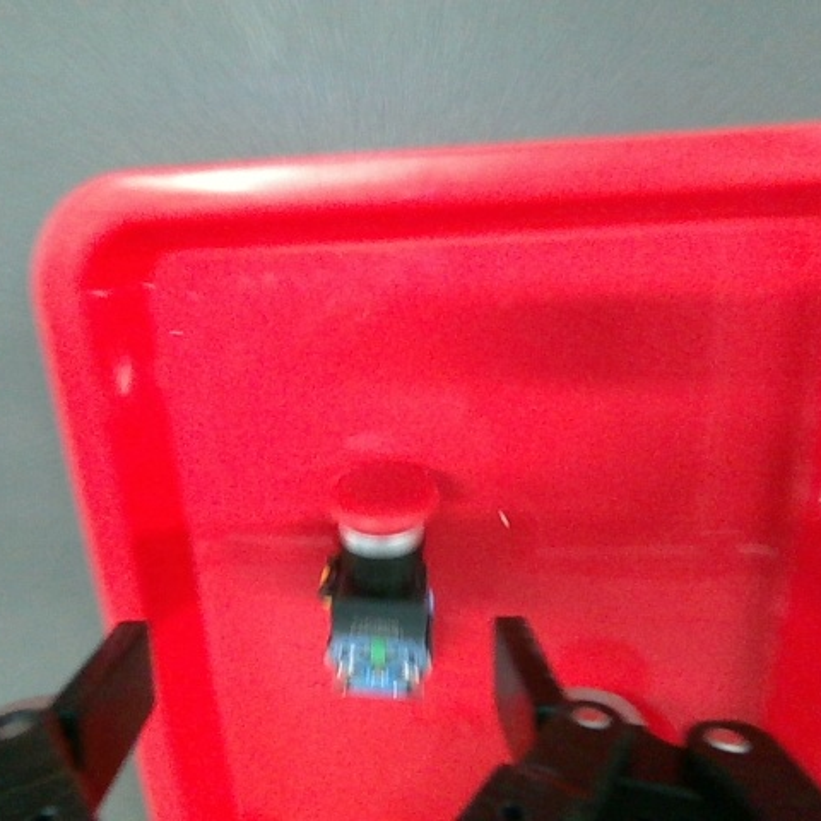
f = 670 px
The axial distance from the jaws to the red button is 68 mm.
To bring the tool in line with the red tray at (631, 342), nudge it right.
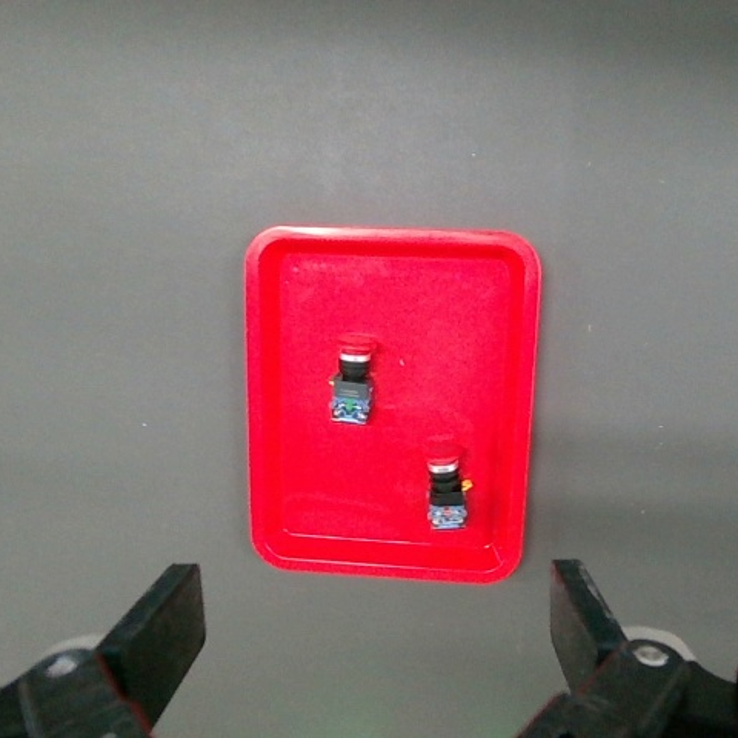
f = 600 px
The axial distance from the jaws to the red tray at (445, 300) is 400 mm.
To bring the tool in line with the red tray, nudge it right.
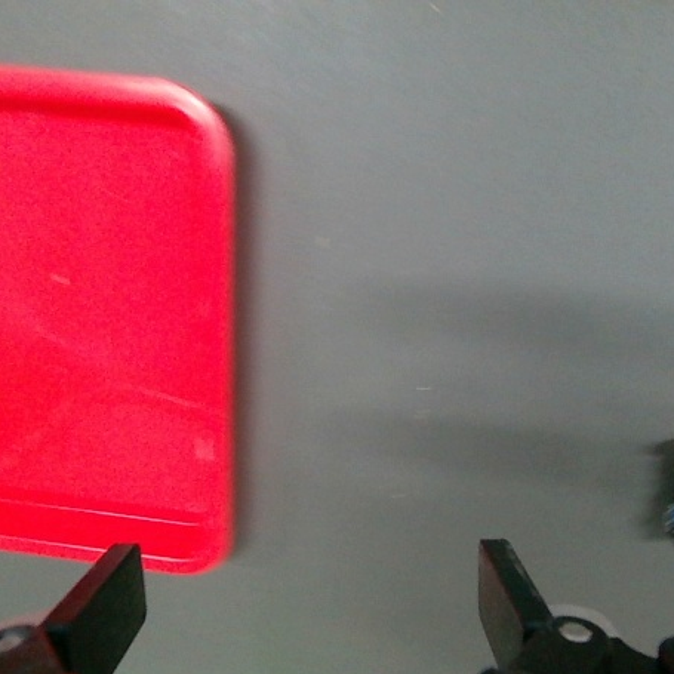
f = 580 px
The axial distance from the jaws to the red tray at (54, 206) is 213 mm.
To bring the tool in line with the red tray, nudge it left.
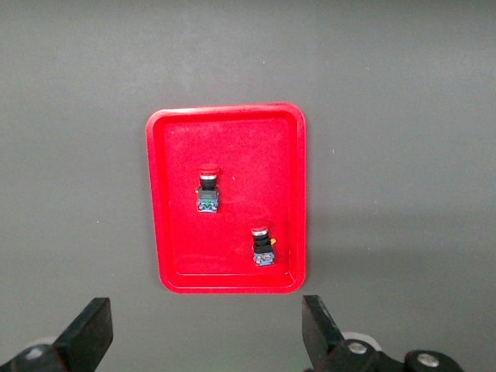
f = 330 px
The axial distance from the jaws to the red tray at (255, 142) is 411 mm.
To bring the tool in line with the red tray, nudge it right.
